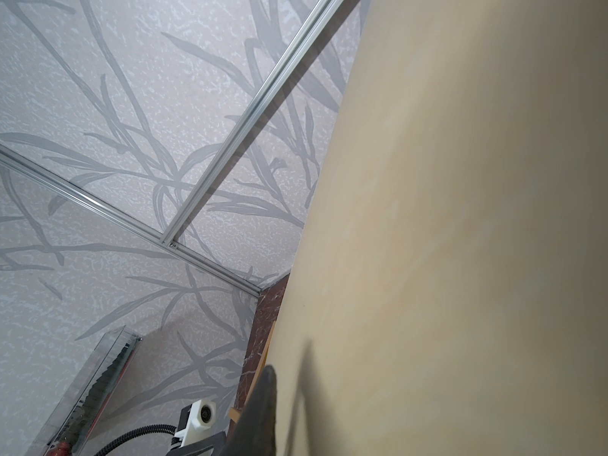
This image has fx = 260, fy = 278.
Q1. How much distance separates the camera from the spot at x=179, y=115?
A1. 58.3 cm or so.

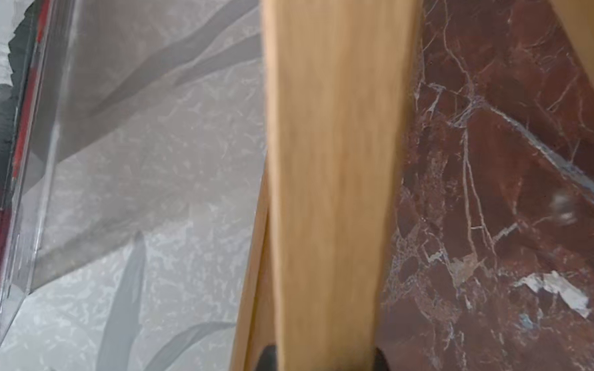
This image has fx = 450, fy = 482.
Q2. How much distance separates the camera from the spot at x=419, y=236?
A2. 40.7 cm or so.

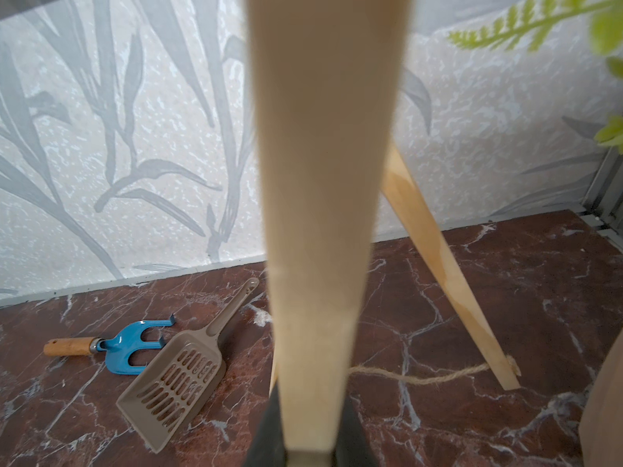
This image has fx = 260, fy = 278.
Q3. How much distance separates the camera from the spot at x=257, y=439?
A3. 6.4 cm or so.

